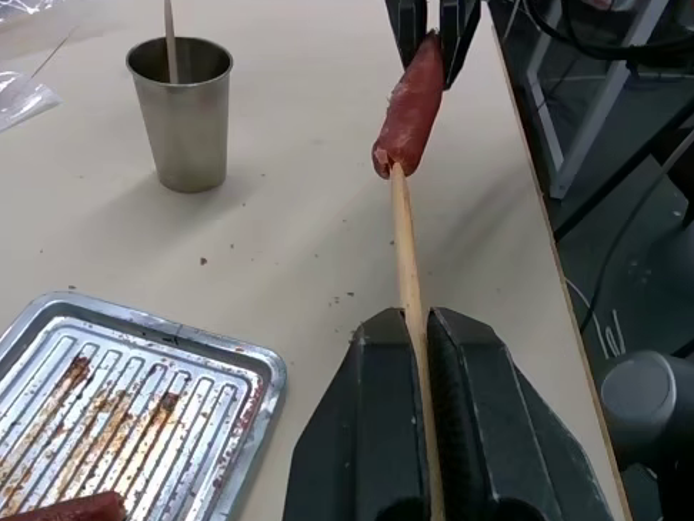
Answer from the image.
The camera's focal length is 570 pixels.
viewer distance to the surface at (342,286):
0.328m
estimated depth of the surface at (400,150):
0.158m
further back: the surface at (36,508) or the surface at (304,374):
The surface at (304,374)
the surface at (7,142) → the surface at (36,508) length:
0.284m
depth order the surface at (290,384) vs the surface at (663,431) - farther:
The surface at (663,431)
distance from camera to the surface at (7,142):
0.399m
